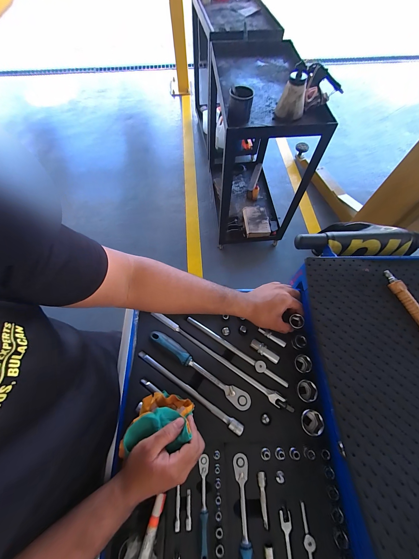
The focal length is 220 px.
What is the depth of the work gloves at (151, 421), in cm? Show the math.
Edges: (123, 437), (191, 437)
Real size ≈ 11.9 cm
Apparent size = 191 - 123 = 68 px
Depth = focal length * real size / apparent size = 220 * 11.9 / 68 = 38.5 cm
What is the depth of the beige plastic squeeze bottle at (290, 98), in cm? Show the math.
Edges: (304, 71), (283, 121)
Real size ≈ 23.9 cm
Apparent size = sqrt((304 - 283)^2 + (121 - 71)^2) = 54 px
Depth = focal length * real size / apparent size = 220 * 23.9 / 54 = 97.4 cm
